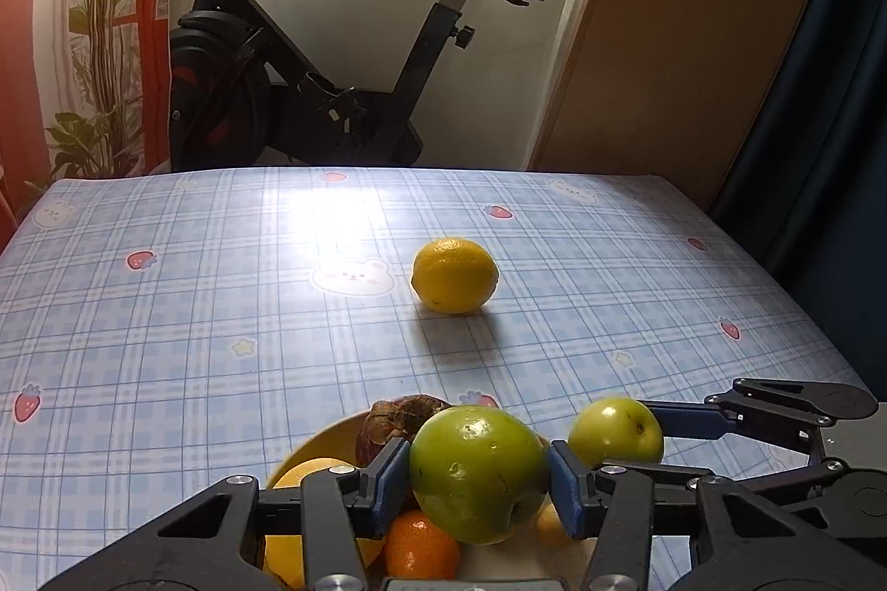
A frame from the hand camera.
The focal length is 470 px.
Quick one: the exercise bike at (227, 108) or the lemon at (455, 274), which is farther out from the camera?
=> exercise bike
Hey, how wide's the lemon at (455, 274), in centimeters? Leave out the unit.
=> 6.0
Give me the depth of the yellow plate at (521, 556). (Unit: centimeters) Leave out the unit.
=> 22.4
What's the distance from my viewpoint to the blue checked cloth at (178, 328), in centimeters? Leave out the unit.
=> 27.4
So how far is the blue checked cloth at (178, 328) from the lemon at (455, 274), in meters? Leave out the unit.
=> 0.199
